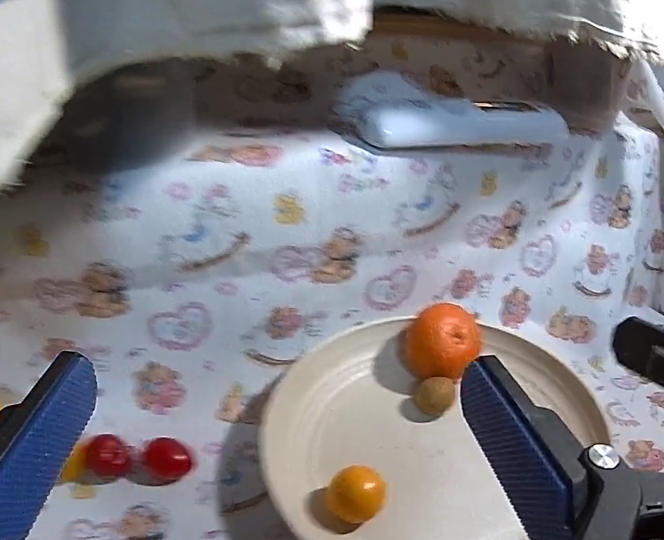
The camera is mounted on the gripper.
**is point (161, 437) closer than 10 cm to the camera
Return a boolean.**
false

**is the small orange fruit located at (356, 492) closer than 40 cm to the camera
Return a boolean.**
true

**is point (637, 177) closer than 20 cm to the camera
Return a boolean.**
false

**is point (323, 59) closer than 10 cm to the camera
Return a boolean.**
false

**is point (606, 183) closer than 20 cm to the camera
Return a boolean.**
false

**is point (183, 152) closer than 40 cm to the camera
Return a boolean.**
true

